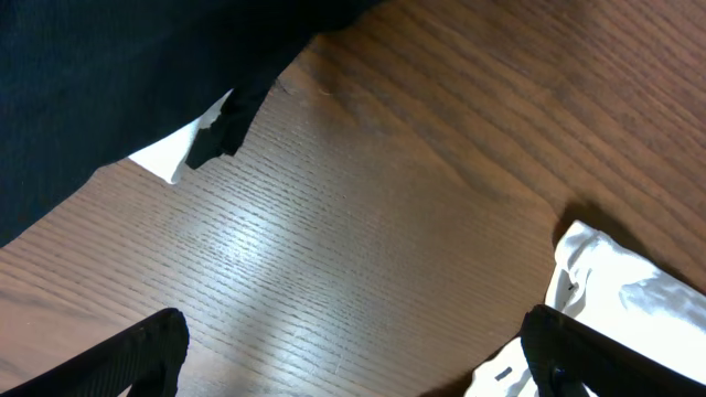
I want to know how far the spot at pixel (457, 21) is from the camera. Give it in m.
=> 0.193 meters
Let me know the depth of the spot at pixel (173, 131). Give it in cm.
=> 12.9 centimeters
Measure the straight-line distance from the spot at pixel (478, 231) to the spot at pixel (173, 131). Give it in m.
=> 0.179 meters
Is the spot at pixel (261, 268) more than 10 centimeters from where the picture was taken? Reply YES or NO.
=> YES
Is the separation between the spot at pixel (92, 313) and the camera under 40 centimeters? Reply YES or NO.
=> YES
